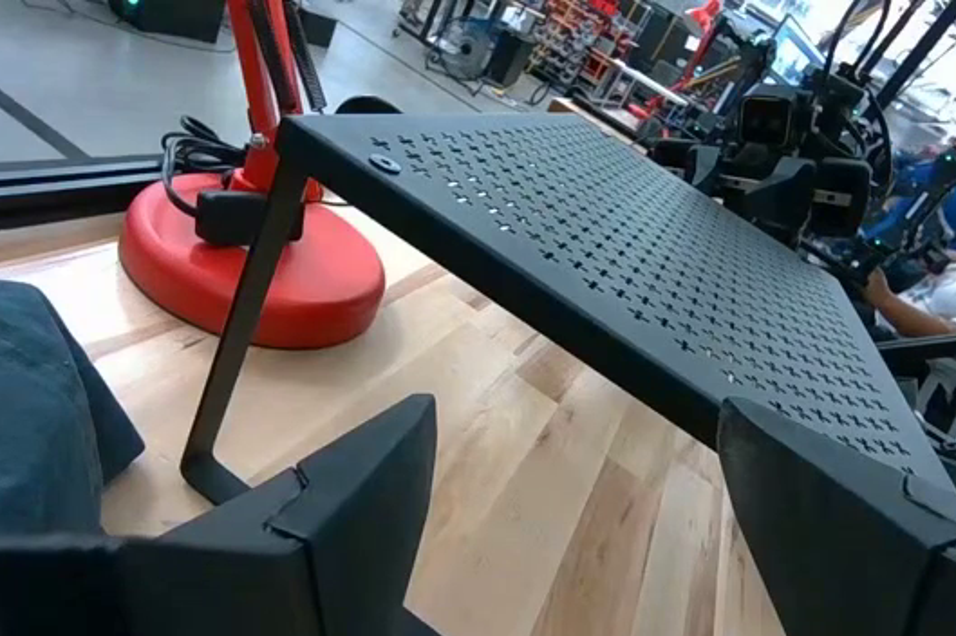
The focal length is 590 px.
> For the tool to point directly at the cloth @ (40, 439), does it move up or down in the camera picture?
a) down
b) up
a)
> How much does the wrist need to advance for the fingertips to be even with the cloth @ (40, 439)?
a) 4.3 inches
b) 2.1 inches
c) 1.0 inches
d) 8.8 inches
b)
